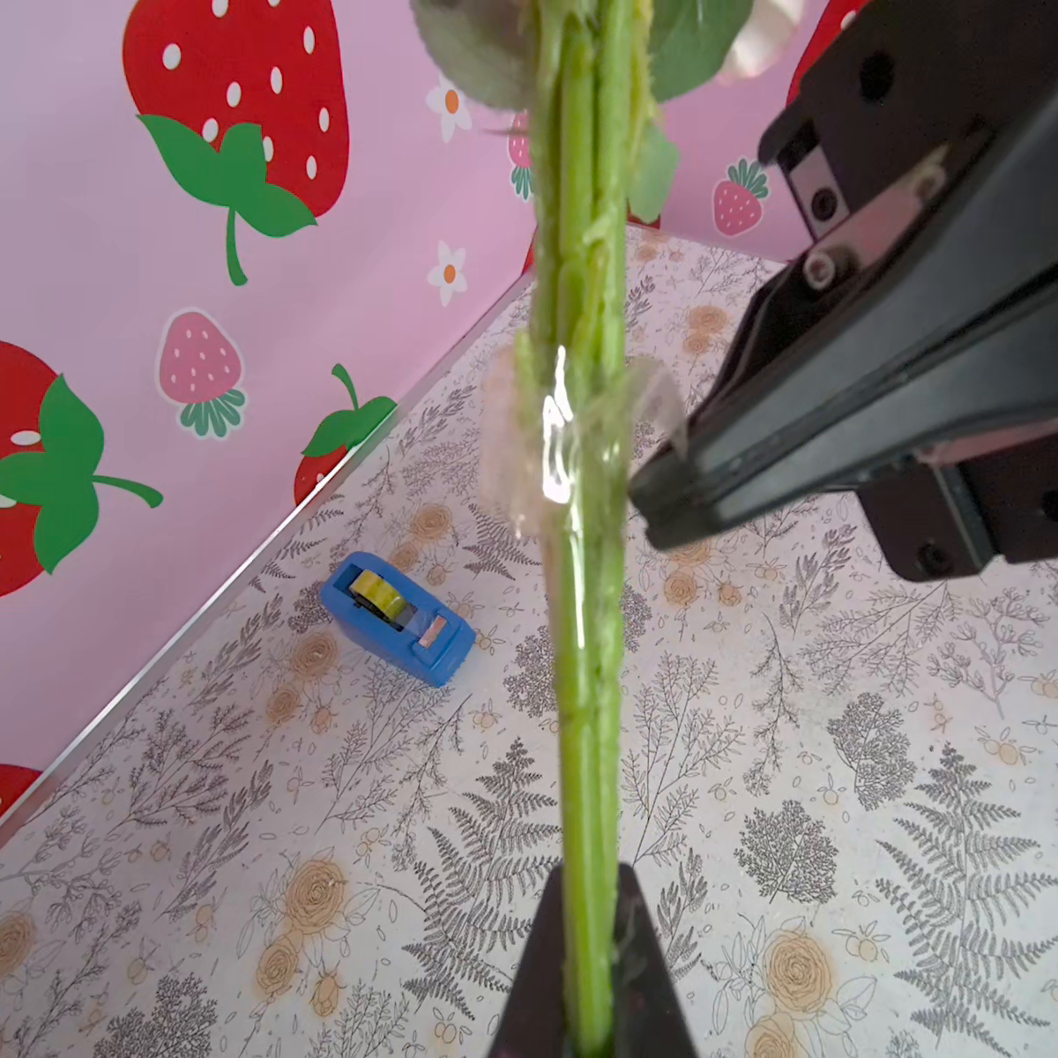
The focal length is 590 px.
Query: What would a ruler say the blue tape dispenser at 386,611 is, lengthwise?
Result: 0.125 m.
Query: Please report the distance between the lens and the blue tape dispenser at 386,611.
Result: 0.447 m.
